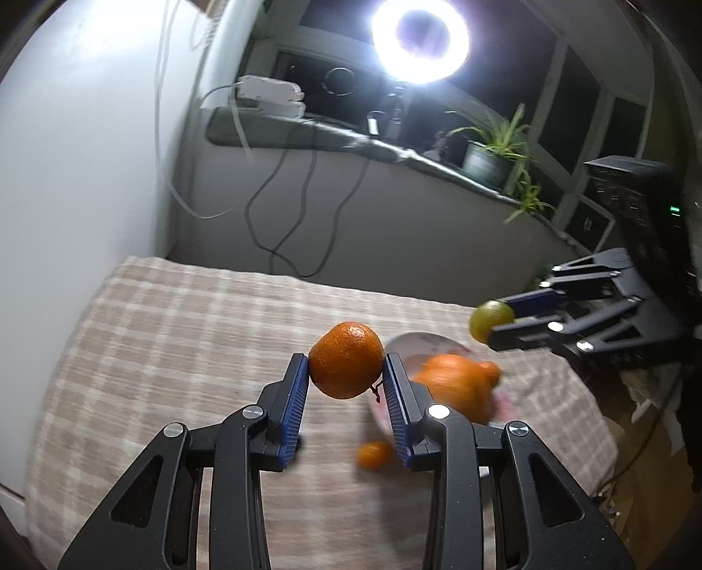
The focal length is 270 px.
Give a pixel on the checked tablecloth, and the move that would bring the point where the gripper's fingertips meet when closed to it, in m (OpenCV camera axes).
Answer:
(175, 350), offset (-0.163, 0.022, 0.087)

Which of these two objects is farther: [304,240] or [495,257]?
[495,257]

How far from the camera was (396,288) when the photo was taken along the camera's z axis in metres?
0.767

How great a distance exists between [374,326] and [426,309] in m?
0.117

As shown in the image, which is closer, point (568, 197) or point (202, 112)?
point (202, 112)

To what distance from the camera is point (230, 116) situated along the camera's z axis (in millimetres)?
411

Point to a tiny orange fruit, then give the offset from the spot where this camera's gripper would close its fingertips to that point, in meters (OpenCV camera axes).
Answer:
(374, 454), offset (0.023, 0.095, 0.056)

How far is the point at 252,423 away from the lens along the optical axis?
0.072 m

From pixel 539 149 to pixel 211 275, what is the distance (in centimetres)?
193.5

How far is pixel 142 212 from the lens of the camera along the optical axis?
0.340 meters

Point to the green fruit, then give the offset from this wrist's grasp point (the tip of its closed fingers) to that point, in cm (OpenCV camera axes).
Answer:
(490,319), offset (9.8, -1.6, 3.4)

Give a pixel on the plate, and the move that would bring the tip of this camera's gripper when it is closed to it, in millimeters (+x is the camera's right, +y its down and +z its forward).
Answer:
[412, 343], offset (75, 24, 164)

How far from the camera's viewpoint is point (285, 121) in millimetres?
450

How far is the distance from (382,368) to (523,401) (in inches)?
12.73

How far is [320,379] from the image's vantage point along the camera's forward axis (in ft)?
0.371

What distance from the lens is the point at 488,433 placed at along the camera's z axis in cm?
6.9

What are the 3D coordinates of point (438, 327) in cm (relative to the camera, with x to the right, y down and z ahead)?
(13.8, 5.3, 38.5)

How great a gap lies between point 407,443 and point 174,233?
25.39 inches

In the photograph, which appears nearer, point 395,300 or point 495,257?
point 395,300

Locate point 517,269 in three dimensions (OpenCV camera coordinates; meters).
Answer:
(0.613, -0.081, 0.824)

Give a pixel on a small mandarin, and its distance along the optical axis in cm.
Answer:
(345,360), 11.1 cm

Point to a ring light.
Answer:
[420,40]

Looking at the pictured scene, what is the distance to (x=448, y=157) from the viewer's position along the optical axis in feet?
3.923
